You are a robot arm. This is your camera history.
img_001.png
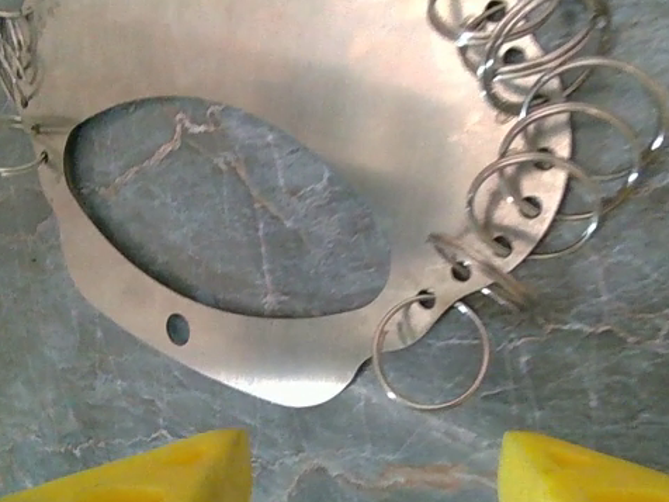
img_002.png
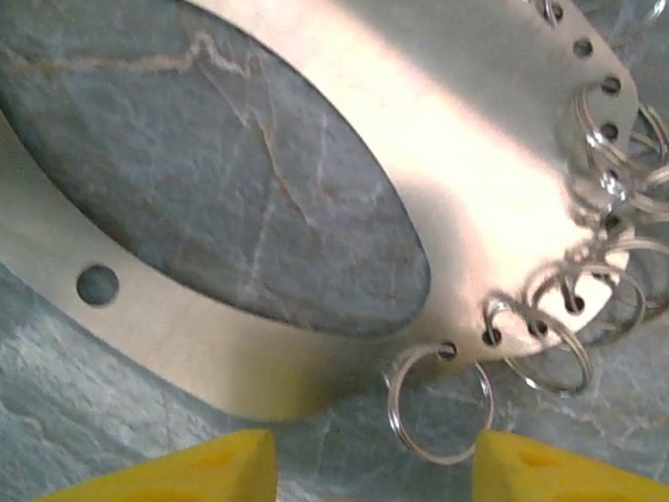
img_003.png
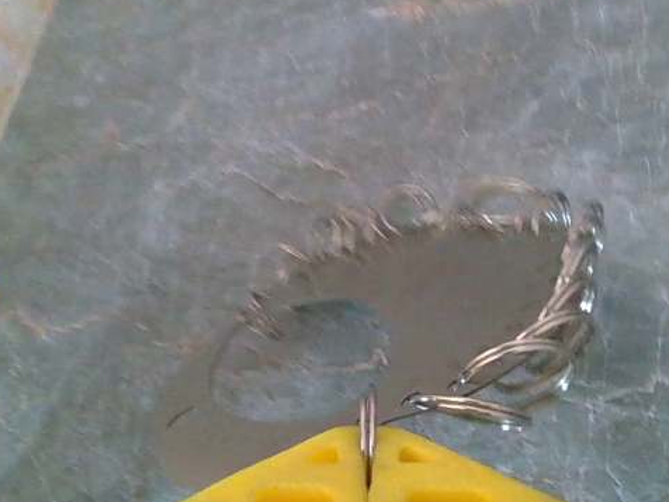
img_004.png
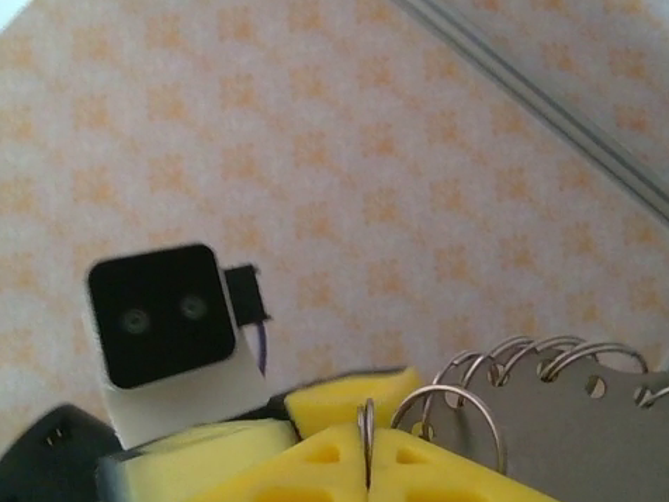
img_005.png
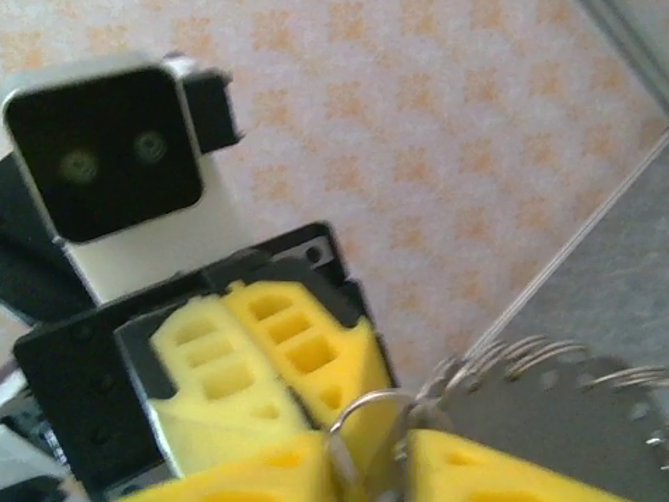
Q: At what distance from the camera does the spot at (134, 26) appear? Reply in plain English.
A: From where the picture was taken, the spot at (134, 26) is about 65.5 cm away.
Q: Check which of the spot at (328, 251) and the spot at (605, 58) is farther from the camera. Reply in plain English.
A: Between the spot at (328, 251) and the spot at (605, 58), the object deeper in the scene is the spot at (605, 58).
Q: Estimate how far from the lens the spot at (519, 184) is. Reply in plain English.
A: The camera's distance to the spot at (519, 184) comes out to 77.1 cm.
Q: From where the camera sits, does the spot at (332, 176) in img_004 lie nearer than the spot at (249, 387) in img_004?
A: no
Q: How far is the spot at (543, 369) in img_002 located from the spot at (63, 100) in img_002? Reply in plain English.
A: The distance from the spot at (543, 369) in img_002 to the spot at (63, 100) in img_002 is 11.8 cm.
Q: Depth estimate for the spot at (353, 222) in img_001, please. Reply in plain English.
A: The spot at (353, 222) in img_001 appears at a camera distance of 12.2 cm.
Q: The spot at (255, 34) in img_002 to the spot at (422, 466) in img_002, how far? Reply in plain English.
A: Measured point to point, the spot at (255, 34) in img_002 and the spot at (422, 466) in img_002 are 9.9 cm apart.
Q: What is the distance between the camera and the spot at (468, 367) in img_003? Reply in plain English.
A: In camera coordinates, the spot at (468, 367) in img_003 has a depth of 20.2 cm.
